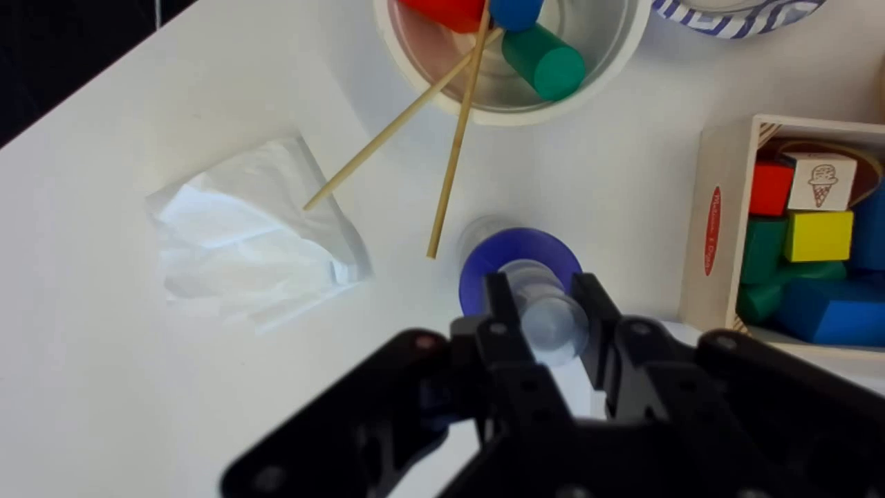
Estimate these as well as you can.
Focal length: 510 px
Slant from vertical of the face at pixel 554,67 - 63°
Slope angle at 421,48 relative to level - 51°
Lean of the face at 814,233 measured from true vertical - 76°
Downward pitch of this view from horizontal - 82°
